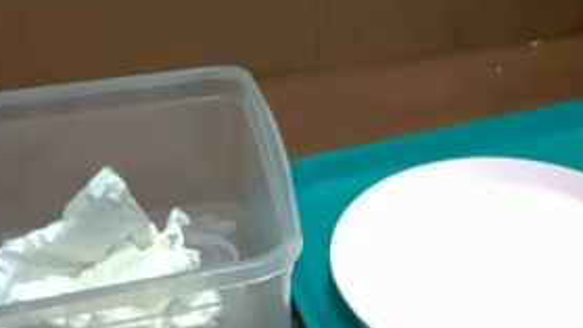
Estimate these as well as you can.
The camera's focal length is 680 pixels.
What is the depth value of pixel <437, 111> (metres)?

0.541 m.

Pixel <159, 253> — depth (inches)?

12.9 in.

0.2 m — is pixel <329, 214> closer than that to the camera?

No.

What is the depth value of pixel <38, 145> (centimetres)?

37.3 cm.

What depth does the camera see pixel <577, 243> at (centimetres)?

37.1 cm.

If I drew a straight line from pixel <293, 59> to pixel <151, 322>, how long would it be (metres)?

0.419 m.

